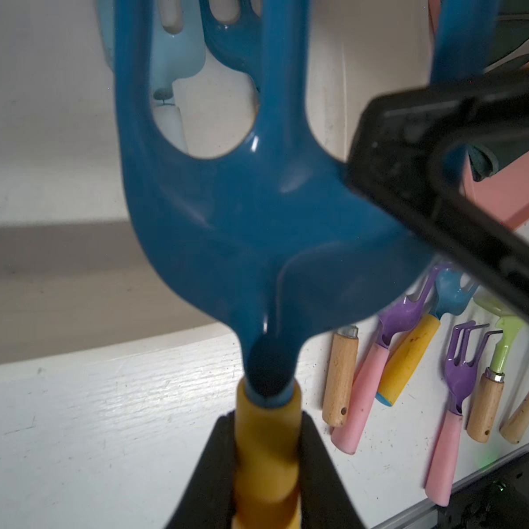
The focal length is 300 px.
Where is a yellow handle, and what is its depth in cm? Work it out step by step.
Pixel: (404, 362)
Edge pixels: (380, 401), (431, 315)
Apparent span = sqrt((431 - 380)^2 + (401 - 315)^2) = 100 px
Real span ≈ 10.2 cm
Depth = focal length * real span / apparent span = 300 * 10.2 / 100 = 30.6 cm
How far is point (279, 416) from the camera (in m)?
0.074
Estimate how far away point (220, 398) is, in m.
0.252
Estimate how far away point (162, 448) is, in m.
0.238
